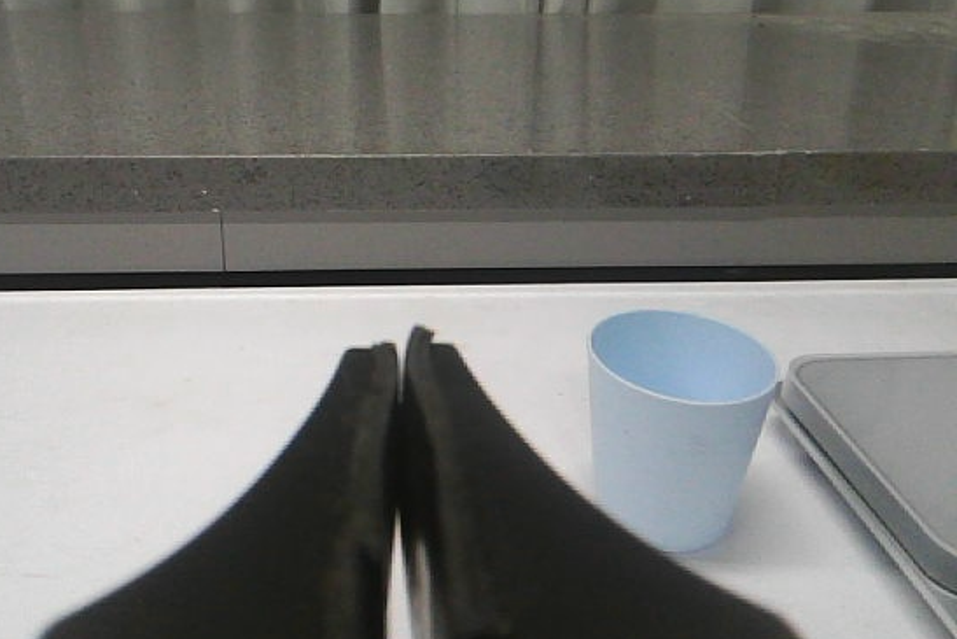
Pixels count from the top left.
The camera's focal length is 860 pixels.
<question>What's the cup's width? Use mm. No need to be exact. Reply in plain English.</question>
<answer>I'd say 67 mm.</answer>
<question>Next: overall length of the cup. Use mm. No need to be exact. Reply in plain English.</question>
<answer>Roughly 103 mm.</answer>
<question>How far does the camera sit from the cup? Use mm. No need to be exact. Reply in plain English.</question>
<answer>I'd say 339 mm.</answer>
